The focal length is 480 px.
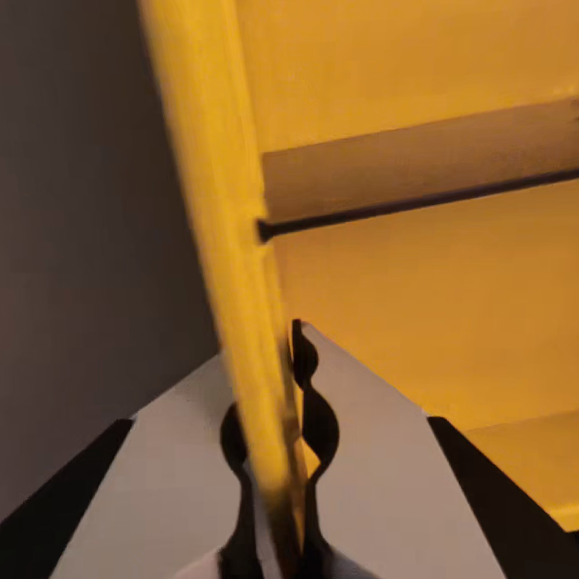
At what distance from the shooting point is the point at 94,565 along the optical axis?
0.205 ft

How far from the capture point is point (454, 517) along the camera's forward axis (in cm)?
7.0

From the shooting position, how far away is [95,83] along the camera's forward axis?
14.7 centimetres

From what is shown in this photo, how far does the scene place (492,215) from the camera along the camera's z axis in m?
0.17

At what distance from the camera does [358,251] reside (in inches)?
6.75

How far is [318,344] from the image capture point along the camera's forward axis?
118 mm

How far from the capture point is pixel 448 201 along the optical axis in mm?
104

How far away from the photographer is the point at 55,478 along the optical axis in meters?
0.08

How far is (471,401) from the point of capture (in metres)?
0.20
